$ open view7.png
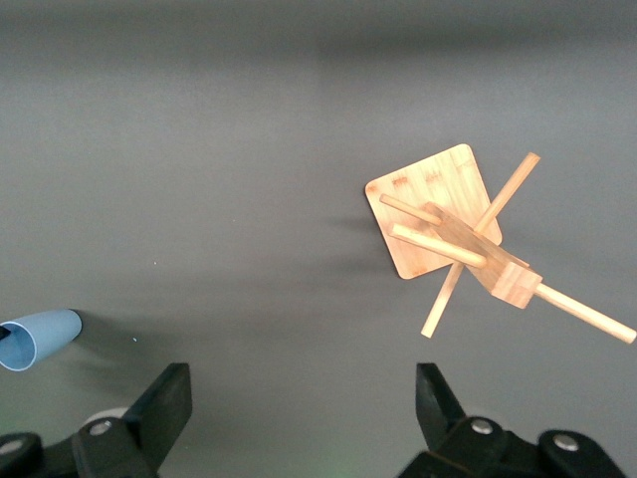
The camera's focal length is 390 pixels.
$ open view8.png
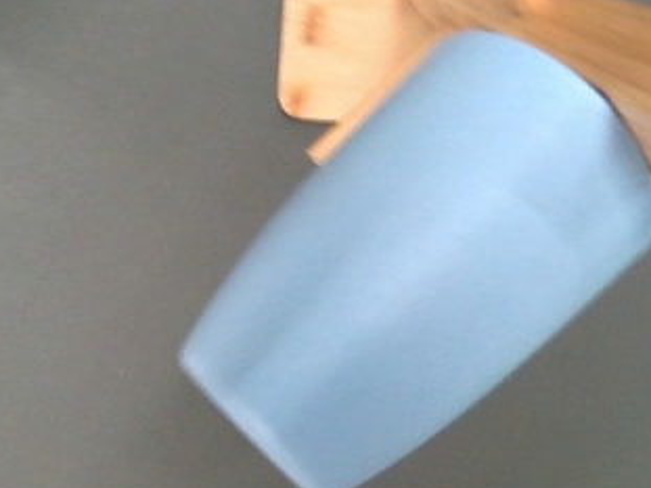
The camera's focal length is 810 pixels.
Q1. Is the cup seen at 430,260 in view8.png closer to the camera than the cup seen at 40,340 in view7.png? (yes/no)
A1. Yes

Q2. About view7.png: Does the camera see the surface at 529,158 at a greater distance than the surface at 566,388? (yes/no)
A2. No

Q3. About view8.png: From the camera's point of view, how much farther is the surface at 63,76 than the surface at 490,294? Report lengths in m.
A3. 0.295 m

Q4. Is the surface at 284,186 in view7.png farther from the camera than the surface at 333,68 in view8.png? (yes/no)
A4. Yes

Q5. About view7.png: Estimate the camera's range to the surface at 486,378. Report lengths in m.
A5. 0.618 m

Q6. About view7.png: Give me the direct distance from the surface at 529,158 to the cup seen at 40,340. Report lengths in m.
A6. 0.696 m

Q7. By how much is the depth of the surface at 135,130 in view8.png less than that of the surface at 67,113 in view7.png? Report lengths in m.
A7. 0.121 m

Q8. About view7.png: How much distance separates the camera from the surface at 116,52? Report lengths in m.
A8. 0.589 m

